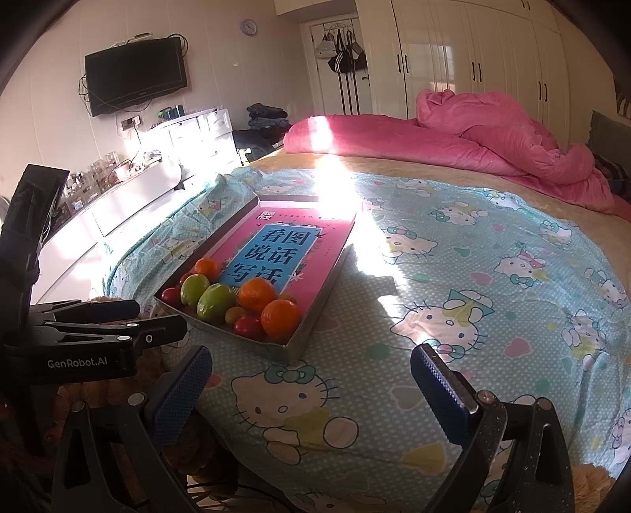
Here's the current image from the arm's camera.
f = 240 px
Input: Quick one: depth of the pink quilt seen at [493, 134], in meters? Round it. Answer in JSON.
Output: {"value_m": 0.51}
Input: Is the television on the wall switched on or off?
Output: It looks off; the screen is dark
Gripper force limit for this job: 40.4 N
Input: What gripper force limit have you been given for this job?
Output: 40.4 N
Input: Tell me if the shallow box tray seen at [323, 292] is farther away than the spot at [303, 414]. Answer in JSON.
Output: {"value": true}
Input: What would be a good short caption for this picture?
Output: Fruit tray in a sunlit bedroom
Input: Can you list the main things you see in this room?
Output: I see a tray of fruit on a cartoon-cat sheet, a pink quilt, a wall-mounted TV, white cabinets, a round wall clock and black gripper arms.
Input: Who is nearer to the camera, the white dresser seen at [118, 201] or the spot at [490, 236]? Answer in JSON.
Output: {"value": "spot at [490, 236]"}
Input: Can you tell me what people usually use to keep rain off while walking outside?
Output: An umbrella or a raincoat
Input: How far from the camera would you say the light blue cartoon-cat sheet seen at [473, 276] is, in meters? Round it. Answer in JSON.
Output: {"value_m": 0.28}
